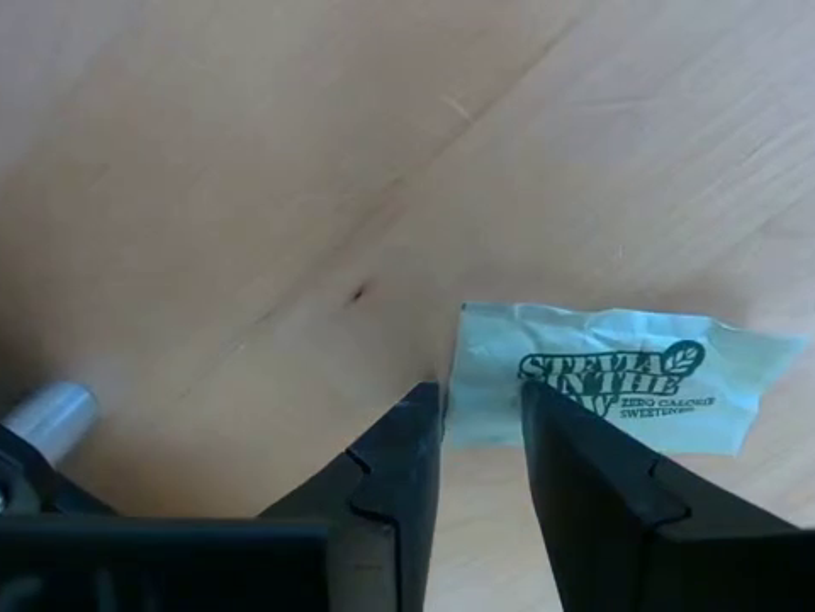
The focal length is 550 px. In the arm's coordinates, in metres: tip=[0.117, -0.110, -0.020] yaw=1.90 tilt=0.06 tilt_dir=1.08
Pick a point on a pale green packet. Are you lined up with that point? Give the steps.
Pale green packet: at (671, 373)
Going straight down, the gripper lands at: (462, 399)
Error right in the image ≈ 0.041 m
Error up in the image ≈ 0.006 m
Image right, in the arm's axes = (cos(yaw), sin(yaw)) = (cos(1.90), sin(1.90)) = (-0.323, 0.946)
Image up, in the arm's axes = (-sin(yaw), cos(yaw)) = (-0.946, -0.323)
Move = error right × image right + error up × image up = 0.041 × (-0.323, 0.946) + 0.006 × (-0.946, -0.323) = (-0.019, 0.037) m
New position = tip + move = (0.117, -0.110) + (-0.019, 0.037) = (0.098, -0.073) m
Distance to move = √((-0.019)² + 0.037²) = 0.042 m
Lined up (within 0.02 m)? 0.042 ≥ 0.02, so no
